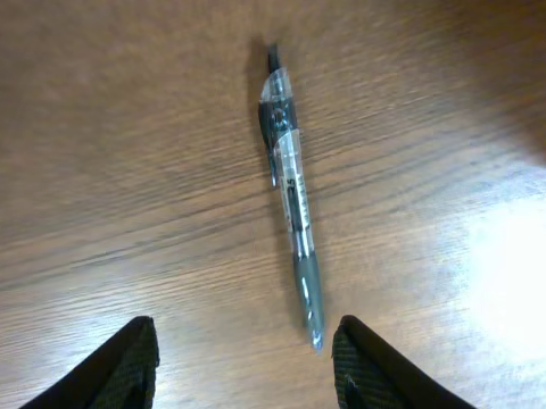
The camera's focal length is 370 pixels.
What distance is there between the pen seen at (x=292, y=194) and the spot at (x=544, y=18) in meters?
0.120
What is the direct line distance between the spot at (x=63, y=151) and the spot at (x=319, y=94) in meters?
0.112
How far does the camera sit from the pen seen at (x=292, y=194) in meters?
0.162
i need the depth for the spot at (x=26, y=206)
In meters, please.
0.161
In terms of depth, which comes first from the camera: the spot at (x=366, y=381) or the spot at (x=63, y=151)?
spot at (x=366, y=381)
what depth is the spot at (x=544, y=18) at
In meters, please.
0.150
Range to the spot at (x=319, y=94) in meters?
0.154
